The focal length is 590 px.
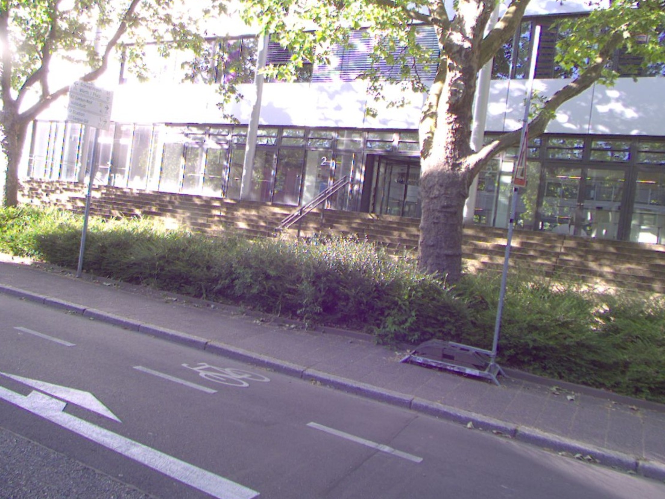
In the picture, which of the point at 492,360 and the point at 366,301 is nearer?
the point at 492,360

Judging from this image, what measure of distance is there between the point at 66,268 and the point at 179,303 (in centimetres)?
320

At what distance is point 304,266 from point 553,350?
363cm

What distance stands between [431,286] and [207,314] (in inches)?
136

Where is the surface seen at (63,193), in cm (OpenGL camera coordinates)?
(-1059, 208, -2230)

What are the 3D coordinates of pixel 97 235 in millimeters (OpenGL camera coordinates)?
(-4830, 265, -11785)

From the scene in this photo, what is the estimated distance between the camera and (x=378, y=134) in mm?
27545

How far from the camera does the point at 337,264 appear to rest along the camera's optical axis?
29.7 feet

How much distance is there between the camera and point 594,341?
785cm

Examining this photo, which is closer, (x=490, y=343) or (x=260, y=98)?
(x=490, y=343)

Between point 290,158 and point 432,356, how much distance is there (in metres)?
30.9

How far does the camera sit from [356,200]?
902 inches

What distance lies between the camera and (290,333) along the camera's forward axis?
339 inches

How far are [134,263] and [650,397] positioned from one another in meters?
7.93

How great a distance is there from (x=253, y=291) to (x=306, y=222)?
8729 mm

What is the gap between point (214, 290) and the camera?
386 inches

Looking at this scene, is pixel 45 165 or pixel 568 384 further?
pixel 45 165

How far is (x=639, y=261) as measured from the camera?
48.2ft

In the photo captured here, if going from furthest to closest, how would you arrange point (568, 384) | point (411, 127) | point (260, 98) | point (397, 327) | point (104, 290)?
1. point (411, 127)
2. point (260, 98)
3. point (104, 290)
4. point (397, 327)
5. point (568, 384)

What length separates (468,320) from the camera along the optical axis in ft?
27.1

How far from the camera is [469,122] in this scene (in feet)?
29.3

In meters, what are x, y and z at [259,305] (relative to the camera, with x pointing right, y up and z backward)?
(-1.17, -0.86, -9.41)

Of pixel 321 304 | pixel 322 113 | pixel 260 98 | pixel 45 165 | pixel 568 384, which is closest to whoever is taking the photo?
pixel 568 384
